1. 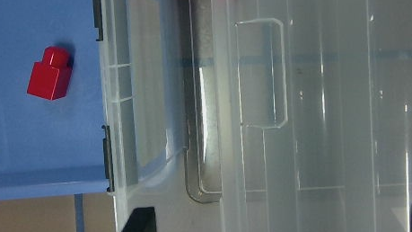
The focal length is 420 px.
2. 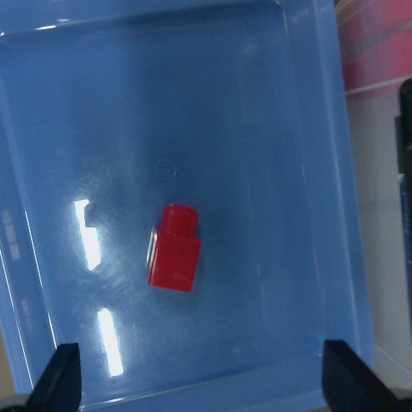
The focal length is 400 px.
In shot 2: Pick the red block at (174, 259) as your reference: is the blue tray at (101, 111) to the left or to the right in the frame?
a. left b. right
a
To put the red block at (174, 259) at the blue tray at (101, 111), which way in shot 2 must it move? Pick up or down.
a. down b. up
b
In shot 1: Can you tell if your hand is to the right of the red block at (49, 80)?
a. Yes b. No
a
